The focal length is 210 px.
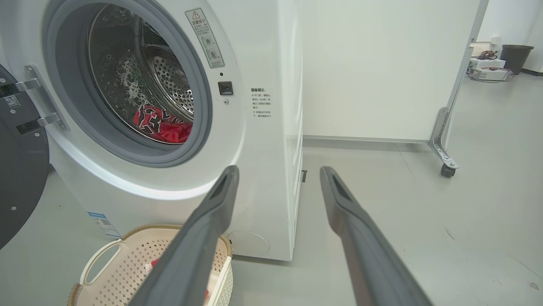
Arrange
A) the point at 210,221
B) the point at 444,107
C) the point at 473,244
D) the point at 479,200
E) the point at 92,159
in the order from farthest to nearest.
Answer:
the point at 444,107, the point at 479,200, the point at 473,244, the point at 92,159, the point at 210,221

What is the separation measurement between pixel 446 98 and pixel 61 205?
4.994 feet

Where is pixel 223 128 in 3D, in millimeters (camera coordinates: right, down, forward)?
(-81, -39, 357)

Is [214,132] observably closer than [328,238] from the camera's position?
Yes

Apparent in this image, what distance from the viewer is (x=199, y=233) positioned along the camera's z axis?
67mm

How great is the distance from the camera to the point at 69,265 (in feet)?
1.820

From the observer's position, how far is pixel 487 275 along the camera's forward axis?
0.471m

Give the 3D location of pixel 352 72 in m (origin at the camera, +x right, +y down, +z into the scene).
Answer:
(0.307, -0.298, 0.787)

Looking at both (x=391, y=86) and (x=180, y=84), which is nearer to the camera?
(x=180, y=84)

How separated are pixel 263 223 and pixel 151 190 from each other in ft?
0.865

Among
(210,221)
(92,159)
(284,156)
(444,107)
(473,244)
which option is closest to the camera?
(210,221)

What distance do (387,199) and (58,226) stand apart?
1.132 m

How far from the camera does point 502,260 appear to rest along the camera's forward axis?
1.631 feet

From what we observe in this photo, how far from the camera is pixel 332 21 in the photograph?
706 mm

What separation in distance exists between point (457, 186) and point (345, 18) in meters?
0.716

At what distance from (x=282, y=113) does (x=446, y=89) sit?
790 mm

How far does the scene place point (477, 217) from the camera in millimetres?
617

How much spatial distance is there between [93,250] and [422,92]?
122.2 centimetres

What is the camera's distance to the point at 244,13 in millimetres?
247

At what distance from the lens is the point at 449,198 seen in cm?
69.2

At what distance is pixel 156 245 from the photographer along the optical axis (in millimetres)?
511

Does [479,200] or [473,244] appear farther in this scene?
[479,200]

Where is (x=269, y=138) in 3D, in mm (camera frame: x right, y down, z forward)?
(-3, -20, 332)
